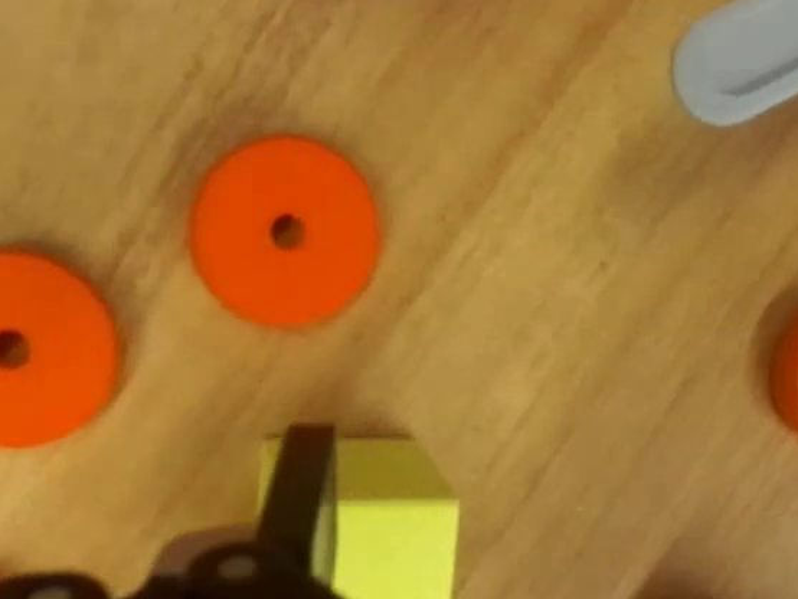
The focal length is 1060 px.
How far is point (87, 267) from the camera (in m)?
0.203
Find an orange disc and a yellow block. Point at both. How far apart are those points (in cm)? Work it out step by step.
Orange disc: pixel (281, 223), depth: about 20.7 cm
Yellow block: pixel (396, 504), depth: about 19.8 cm
Offset in the image plane: about 5.8 cm
Depth offset = 20.7 - 19.8 = 0.9 cm
Total distance = sqrt(offset in the image plane^2 + depth offset^2) = sqrt(5.8^2 + 0.9^2) = 5.9 cm
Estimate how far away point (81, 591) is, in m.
0.108
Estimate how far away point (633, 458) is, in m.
0.247
